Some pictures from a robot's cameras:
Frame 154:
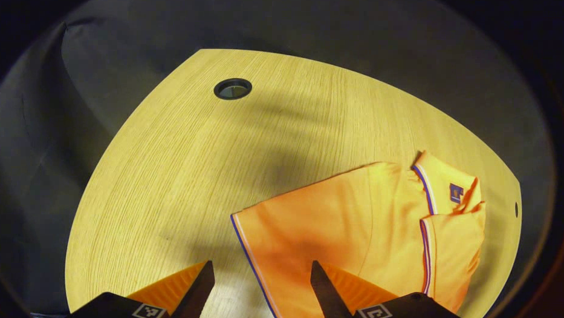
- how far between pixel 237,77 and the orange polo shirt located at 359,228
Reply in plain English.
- About 28.4 centimeters apart.
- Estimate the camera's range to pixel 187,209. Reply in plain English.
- It's about 17.2 centimeters away.
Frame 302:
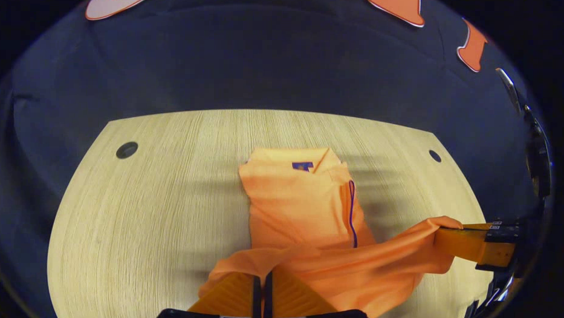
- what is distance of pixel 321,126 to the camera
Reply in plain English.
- It's roughly 40.5 centimeters from the lens.
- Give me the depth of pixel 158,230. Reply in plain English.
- I'd say 20.1 centimeters.
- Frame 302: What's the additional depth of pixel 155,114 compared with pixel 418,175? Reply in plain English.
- 6.6 centimeters.
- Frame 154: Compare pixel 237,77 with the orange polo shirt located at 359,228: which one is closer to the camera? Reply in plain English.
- It's the orange polo shirt located at 359,228.
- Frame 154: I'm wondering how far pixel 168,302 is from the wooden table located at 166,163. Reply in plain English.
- That's roughly 17.2 centimeters.
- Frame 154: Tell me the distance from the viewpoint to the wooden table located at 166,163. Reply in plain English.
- 19.4 centimeters, roughly.
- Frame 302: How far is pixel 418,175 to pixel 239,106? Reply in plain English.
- It's about 42.5 centimeters.
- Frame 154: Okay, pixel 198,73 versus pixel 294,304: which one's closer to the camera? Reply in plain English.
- Closer: pixel 294,304
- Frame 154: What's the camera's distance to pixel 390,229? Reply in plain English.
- The depth is 17.3 centimeters.
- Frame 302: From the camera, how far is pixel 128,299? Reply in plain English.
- Looks like 11.6 centimeters.
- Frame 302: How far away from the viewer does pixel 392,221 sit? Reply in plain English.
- 24.7 centimeters.
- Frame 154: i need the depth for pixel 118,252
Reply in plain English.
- About 13.2 centimeters.
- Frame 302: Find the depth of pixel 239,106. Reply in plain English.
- It's 41.1 centimeters away.
